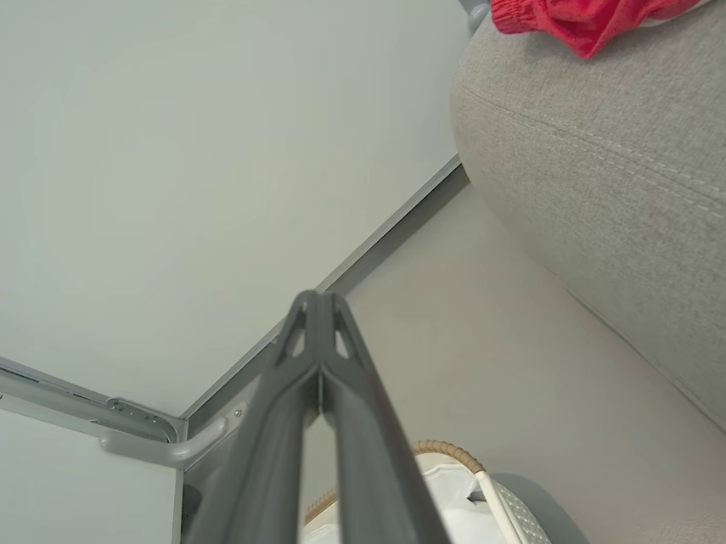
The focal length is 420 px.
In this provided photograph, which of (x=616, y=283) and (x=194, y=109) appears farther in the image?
(x=194, y=109)

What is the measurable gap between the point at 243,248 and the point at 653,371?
1.937 ft

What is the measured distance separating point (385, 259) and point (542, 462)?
460 millimetres

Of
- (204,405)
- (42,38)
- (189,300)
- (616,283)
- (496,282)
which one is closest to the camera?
(616,283)

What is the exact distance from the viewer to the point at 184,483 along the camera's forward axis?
34.20 inches

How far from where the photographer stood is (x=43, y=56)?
0.470m

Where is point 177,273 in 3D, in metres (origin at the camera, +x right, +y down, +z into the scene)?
(-0.332, 0.004, 0.712)

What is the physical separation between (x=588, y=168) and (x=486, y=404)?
1.282 feet

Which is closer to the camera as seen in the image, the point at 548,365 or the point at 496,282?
the point at 548,365

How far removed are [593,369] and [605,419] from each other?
0.057m

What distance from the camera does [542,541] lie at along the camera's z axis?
384 millimetres

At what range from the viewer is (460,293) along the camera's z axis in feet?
2.247

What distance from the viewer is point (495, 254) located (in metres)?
0.681

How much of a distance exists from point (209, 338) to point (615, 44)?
2.536 ft

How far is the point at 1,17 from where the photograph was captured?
43.1 cm

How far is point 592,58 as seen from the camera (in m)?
0.251

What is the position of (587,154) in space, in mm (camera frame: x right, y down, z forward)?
(126, -67, 251)

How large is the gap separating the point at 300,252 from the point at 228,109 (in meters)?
0.279

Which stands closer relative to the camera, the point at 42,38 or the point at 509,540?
the point at 509,540

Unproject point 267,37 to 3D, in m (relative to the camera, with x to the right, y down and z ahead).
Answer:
(-0.129, -0.321, 0.551)

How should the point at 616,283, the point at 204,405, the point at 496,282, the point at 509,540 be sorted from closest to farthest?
the point at 616,283 → the point at 509,540 → the point at 496,282 → the point at 204,405

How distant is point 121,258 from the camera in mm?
663

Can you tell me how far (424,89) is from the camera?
65.6 cm
